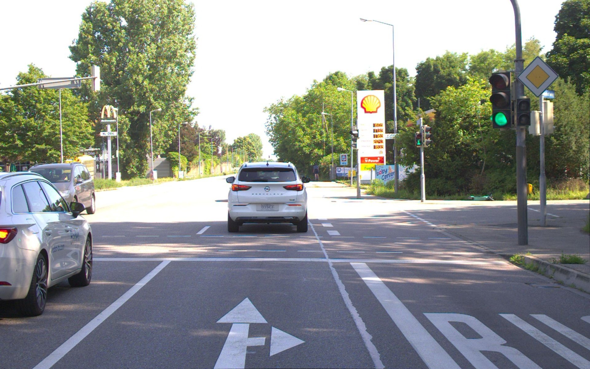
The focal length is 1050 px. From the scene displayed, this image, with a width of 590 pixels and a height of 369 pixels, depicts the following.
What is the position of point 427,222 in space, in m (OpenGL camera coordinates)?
(3.51, -1.09, -27.59)

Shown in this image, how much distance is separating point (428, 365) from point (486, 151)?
42943 millimetres

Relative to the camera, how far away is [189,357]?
8.40 m

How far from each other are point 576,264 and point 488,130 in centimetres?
3532

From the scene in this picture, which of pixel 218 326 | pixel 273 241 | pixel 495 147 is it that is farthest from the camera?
pixel 495 147

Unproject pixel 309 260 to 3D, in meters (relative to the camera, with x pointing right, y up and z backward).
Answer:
(0.27, -1.28, -16.95)

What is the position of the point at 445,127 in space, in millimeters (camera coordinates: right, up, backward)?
(7164, 2493, -49503)

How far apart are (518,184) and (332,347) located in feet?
123

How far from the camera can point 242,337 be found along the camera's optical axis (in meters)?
9.33

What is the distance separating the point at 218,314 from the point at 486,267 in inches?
279

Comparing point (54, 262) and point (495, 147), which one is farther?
point (495, 147)

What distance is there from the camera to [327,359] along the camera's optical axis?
8.28 meters

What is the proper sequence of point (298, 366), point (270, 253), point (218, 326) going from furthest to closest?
point (270, 253)
point (218, 326)
point (298, 366)

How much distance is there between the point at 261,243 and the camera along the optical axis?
2050 centimetres

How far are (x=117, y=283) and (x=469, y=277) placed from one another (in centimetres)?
500

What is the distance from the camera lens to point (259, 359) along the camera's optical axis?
8.29m

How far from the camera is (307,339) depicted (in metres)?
9.43

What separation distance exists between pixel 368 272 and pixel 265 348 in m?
6.66

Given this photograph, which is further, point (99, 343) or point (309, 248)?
point (309, 248)

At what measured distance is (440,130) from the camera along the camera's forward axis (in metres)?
49.0

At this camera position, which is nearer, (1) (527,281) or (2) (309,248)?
(1) (527,281)

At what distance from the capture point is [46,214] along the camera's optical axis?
1093 cm

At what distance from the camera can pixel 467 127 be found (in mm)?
48595
